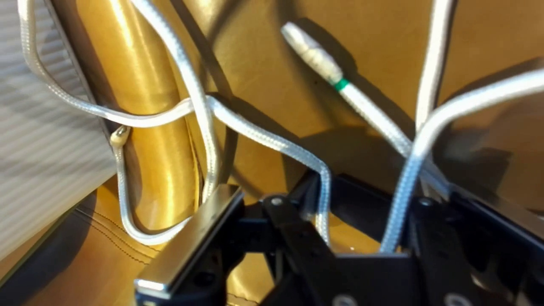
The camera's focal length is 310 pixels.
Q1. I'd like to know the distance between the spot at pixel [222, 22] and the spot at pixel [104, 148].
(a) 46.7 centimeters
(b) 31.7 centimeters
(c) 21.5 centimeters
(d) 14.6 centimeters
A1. d

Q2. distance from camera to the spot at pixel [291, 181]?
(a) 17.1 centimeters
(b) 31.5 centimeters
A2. a

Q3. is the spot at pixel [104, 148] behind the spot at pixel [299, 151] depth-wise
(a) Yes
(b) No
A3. a

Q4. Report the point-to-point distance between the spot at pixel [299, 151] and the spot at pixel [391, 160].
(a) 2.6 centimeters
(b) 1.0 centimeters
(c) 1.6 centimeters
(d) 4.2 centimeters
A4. d

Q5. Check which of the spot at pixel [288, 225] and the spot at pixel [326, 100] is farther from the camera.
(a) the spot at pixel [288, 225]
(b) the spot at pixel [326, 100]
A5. b

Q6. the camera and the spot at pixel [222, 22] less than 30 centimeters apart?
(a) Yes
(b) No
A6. a

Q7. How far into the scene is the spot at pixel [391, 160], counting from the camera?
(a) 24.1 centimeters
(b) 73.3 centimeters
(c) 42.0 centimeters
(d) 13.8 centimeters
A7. d

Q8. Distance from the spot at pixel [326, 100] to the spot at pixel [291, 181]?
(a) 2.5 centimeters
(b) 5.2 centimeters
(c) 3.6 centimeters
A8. b

